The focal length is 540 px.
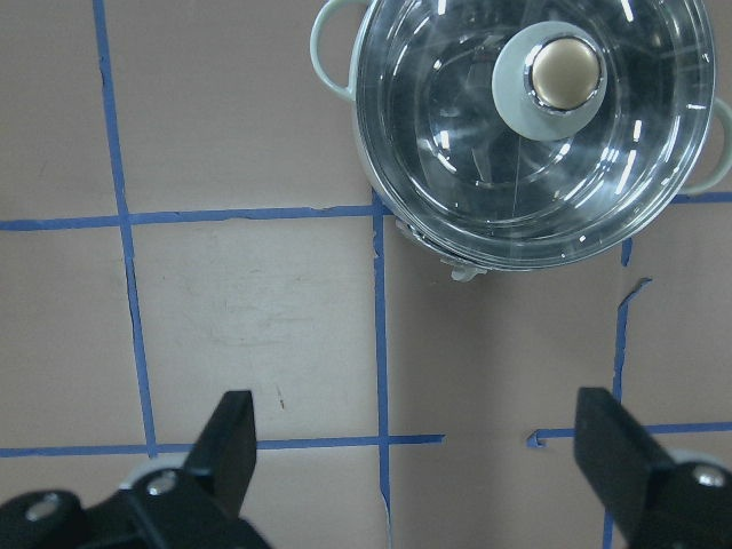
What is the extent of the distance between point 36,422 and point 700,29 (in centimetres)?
66.8

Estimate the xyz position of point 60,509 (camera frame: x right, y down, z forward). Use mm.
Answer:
(-54, 41, 92)

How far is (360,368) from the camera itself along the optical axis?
0.532 meters

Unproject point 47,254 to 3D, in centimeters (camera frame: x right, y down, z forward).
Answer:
(-31.0, -1.7, 50.5)

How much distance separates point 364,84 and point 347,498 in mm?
417

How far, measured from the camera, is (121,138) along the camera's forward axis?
486 millimetres

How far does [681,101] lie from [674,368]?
0.287 meters

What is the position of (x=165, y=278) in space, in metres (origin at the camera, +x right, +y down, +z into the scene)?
(-0.201, 0.006, 0.512)

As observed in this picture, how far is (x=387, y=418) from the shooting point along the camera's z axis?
1.781 ft

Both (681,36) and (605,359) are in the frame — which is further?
(605,359)

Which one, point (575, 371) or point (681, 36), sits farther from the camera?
point (575, 371)

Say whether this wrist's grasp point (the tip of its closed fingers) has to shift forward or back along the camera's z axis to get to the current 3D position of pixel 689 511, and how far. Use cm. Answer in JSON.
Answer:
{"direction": "back", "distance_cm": 7.1}

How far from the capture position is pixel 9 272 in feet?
1.670

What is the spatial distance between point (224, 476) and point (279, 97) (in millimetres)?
420

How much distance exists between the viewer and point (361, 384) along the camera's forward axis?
536 mm

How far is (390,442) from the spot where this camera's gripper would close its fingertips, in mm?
412

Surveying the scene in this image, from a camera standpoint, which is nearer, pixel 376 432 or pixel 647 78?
pixel 647 78

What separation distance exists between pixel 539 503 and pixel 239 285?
38.4 cm

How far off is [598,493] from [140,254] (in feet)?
1.552

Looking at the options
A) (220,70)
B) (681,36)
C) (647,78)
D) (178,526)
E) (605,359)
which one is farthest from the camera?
(605,359)

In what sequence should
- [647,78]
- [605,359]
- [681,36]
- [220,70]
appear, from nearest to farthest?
[681,36] → [647,78] → [220,70] → [605,359]

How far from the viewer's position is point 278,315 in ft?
1.709

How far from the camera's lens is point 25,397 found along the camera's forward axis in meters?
0.535

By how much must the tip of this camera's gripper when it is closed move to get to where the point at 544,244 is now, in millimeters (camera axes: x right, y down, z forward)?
(107, -58, 214)

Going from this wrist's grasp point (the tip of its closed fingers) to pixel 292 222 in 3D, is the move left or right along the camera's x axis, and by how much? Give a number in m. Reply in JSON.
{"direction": "left", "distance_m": 0.090}

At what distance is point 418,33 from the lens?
0.389 meters

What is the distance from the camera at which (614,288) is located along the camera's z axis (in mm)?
518
